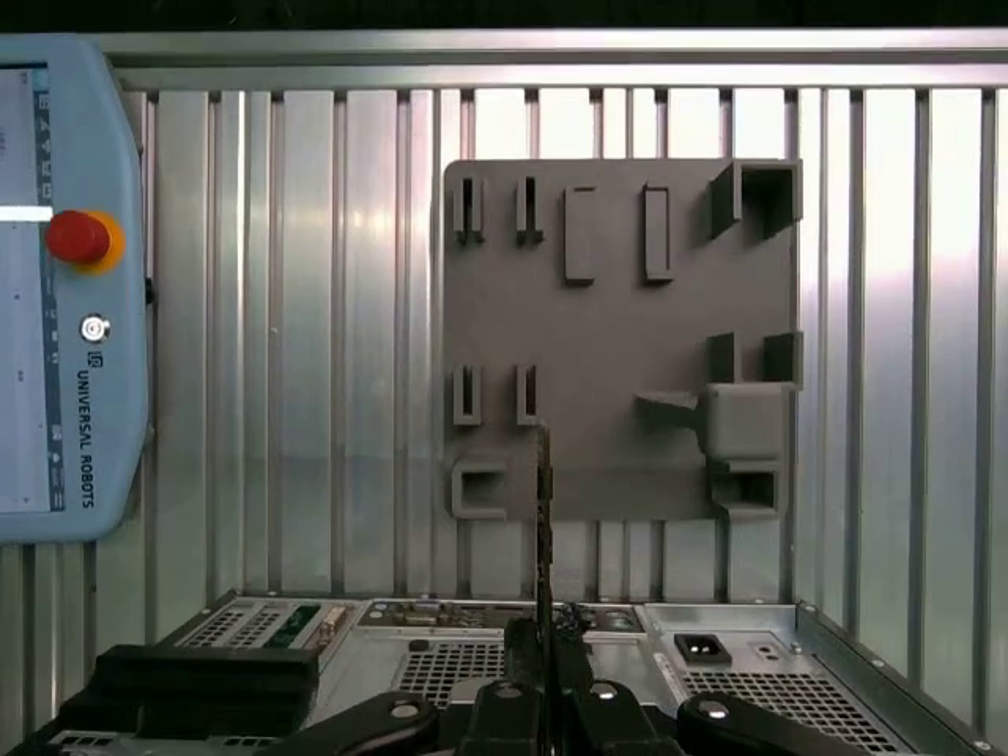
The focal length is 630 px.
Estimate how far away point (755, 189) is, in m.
0.362
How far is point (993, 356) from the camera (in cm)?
37.4
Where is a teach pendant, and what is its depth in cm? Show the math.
Position in the image: (62, 285)
Edge pixels: (74, 37), (74, 541)
Size in the image = 541 - 37 = 504 px
Actual size ≈ 28.9 cm
Distance = focal length × actual size / size in the image = 630 × 28.9 / 504 = 36.1 cm
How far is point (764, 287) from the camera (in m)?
0.371
